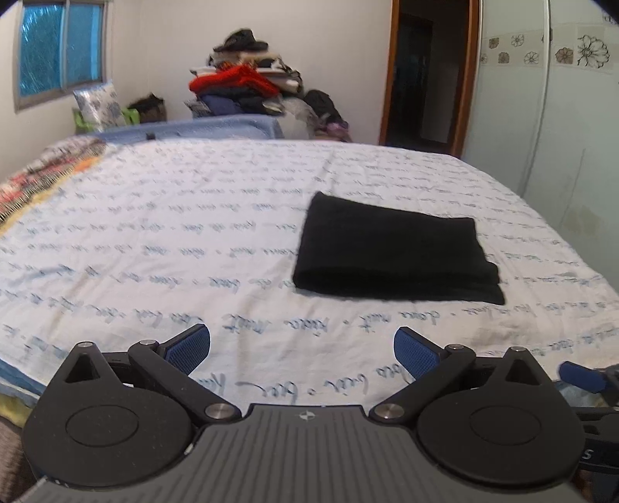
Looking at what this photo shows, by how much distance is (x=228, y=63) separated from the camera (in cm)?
192.0

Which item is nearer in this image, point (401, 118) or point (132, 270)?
point (132, 270)

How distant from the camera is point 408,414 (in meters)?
0.060

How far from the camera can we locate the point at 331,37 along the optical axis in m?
2.102

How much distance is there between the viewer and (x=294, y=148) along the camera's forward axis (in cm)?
82.9

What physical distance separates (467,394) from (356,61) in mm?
2900

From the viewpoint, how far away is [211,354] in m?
0.232

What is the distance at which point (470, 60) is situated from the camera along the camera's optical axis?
1.234 m

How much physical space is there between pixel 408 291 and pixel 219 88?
85.34 inches

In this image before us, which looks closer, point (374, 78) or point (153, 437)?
point (153, 437)

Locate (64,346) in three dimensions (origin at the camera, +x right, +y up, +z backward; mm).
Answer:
(-249, -89, -210)

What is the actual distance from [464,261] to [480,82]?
1.614 m

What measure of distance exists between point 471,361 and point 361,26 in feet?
9.725

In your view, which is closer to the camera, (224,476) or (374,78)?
(224,476)

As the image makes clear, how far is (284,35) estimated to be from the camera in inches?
83.43

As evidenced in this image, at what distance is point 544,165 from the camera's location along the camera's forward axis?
2.517 feet

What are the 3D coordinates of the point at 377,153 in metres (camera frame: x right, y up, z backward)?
(0.221, 0.327, -0.831)

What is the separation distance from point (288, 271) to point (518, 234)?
46.1 centimetres

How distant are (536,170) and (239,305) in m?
1.177

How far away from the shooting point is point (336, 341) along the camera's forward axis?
0.835ft

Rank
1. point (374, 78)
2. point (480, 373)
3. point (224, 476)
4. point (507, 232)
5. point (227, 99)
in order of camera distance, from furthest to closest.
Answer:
1. point (374, 78)
2. point (227, 99)
3. point (507, 232)
4. point (480, 373)
5. point (224, 476)

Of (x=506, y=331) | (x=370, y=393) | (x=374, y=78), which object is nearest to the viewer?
(x=370, y=393)

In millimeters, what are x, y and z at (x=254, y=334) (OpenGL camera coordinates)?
(-48, -69, -258)
